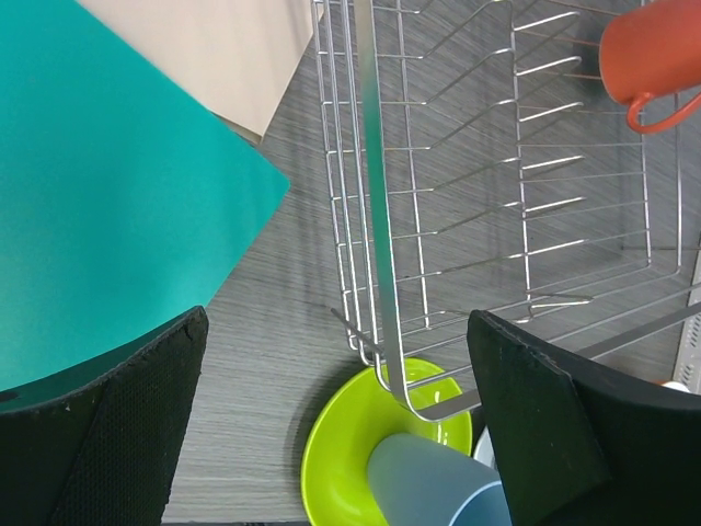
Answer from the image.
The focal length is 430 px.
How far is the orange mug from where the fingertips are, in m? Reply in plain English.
The gap from the gripper tips to the orange mug is around 0.387m.
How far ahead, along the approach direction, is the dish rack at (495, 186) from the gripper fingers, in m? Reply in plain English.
The dish rack lies ahead of the gripper tips, along the gripper axis, by 0.213m.
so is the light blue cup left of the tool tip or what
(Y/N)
N
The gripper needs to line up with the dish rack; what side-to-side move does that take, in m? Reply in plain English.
Taken left-right from the claw, the dish rack is located 0.132m right.
